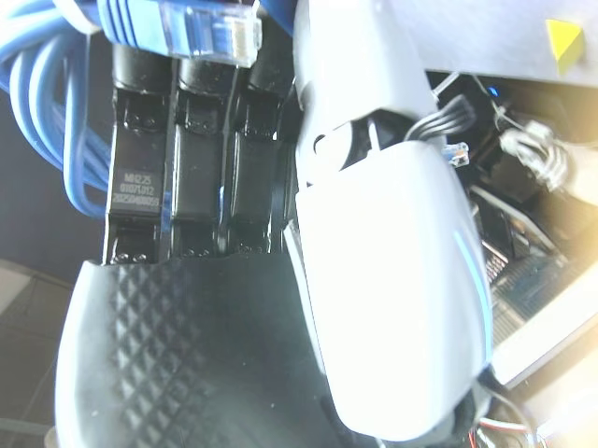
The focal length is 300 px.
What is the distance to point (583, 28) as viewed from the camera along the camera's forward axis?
0.214 metres

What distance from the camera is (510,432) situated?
34.1 cm

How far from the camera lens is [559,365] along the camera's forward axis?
0.337 meters

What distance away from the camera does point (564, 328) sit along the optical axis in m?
0.349

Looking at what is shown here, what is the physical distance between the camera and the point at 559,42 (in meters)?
0.220

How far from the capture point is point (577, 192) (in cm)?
84.0

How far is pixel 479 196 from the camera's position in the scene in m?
1.670

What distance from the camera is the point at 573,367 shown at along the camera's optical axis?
1.068 feet

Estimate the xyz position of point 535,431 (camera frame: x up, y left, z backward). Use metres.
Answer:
(-0.221, -0.271, -0.324)

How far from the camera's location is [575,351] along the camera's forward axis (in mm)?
331

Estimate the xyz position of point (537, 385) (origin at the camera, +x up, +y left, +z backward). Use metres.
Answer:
(-0.177, -0.288, -0.345)

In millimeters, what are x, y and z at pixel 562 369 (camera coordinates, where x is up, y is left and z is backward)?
(-152, -309, -332)
